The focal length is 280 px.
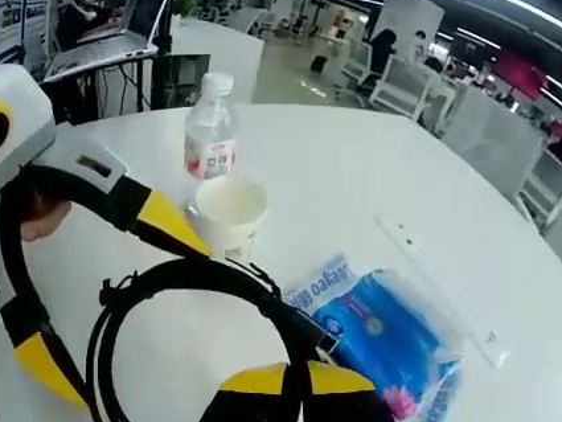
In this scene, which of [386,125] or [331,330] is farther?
[386,125]

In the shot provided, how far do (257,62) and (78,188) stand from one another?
1.988 m

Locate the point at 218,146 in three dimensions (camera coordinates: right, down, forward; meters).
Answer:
(-0.064, -0.068, 0.284)

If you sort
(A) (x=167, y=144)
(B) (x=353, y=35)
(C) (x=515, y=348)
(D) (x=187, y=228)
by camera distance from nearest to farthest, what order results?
(D) (x=187, y=228) < (C) (x=515, y=348) < (A) (x=167, y=144) < (B) (x=353, y=35)

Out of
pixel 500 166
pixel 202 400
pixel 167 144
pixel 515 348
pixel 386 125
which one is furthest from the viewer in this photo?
pixel 500 166

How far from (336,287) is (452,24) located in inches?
195.29

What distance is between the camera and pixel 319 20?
4.384 meters

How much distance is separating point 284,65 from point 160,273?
429.8 centimetres

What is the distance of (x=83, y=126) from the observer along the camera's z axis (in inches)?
19.00

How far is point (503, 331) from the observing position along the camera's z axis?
297 millimetres

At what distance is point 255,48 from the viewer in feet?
5.723

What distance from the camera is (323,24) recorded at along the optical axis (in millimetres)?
4381

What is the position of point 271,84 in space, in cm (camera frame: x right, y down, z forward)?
(-11.7, -150.4, 309.5)

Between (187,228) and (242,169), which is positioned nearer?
(187,228)

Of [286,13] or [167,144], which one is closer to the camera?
[167,144]

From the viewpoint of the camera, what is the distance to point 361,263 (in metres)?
0.347

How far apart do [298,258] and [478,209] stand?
1.633 feet

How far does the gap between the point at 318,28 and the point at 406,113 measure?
3.346 m

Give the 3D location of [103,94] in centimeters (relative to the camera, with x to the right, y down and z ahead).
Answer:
(-105.2, -72.1, 133.7)

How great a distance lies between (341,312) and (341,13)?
5.444 meters

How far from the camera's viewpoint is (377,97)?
2.482m

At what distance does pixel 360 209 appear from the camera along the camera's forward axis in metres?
0.433

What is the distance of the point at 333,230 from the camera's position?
383mm
